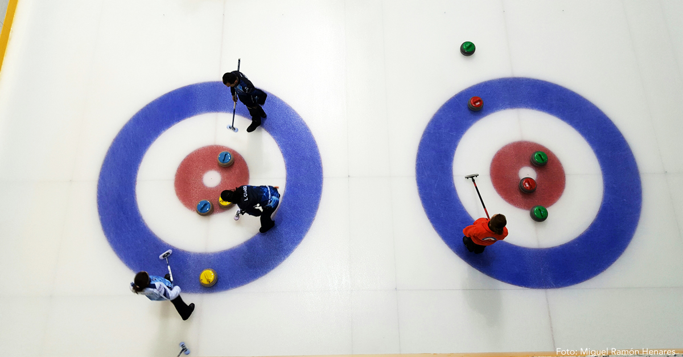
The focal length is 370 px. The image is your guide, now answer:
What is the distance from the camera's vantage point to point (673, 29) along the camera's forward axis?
554 cm

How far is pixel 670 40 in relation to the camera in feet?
18.0

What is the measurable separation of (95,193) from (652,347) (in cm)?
708

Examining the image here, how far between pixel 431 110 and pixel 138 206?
4.15 meters

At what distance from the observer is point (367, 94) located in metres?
5.29

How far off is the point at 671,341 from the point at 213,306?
5358 mm

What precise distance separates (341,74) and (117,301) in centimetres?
417

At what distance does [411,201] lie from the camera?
4777mm

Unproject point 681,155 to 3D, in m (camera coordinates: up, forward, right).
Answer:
(0.31, 4.94, 4.59)

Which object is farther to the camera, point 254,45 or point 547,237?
point 254,45

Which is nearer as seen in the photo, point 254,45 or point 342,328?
point 342,328

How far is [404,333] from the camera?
4301 mm

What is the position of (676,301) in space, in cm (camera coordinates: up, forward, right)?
(-146, 436, 399)

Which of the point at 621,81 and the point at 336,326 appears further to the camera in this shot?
the point at 621,81

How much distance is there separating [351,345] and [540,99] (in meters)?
4.18

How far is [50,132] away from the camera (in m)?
5.14

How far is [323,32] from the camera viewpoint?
564 centimetres

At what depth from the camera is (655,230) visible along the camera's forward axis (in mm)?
4625

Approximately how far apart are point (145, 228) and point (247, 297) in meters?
1.60

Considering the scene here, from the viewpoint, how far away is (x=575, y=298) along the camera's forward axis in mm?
4398

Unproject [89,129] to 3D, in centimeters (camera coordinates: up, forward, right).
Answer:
(69, 517, -356)
